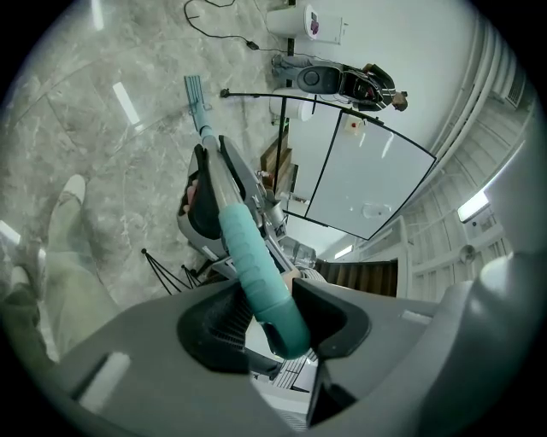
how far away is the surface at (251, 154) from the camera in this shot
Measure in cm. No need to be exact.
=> approximately 143 centimeters
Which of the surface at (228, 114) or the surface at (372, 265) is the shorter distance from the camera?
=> the surface at (228, 114)
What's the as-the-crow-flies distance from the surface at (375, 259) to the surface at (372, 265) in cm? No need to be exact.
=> approximately 27 centimeters
